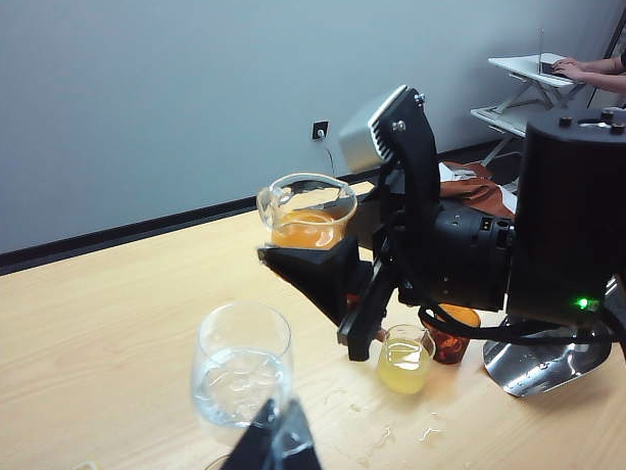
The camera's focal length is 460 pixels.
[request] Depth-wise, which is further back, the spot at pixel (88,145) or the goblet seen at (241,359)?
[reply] The spot at pixel (88,145) lies farther out.
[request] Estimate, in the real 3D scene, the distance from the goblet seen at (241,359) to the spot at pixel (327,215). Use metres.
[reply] Around 0.123 metres.
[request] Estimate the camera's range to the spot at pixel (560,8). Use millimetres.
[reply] Roughly 3094 millimetres from the viewpoint.
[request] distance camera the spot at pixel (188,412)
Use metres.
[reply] Approximately 0.497 metres.
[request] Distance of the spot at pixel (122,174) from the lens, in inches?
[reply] Roughly 75.9 inches.
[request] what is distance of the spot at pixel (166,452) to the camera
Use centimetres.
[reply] The spot at pixel (166,452) sits about 45.9 centimetres away.
